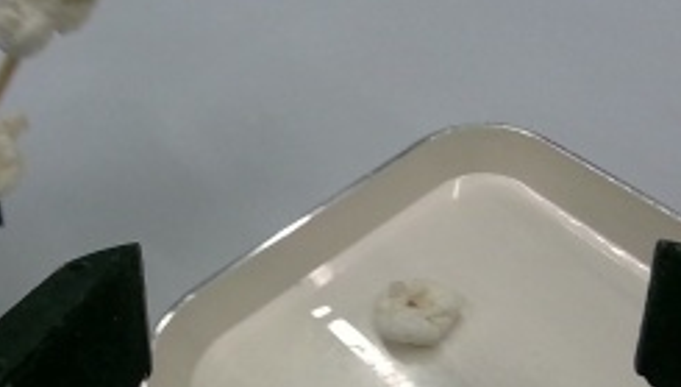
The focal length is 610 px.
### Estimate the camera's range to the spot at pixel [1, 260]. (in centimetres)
24.6 cm

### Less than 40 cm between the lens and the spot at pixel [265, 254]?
Yes

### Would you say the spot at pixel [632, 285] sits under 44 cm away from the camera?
Yes

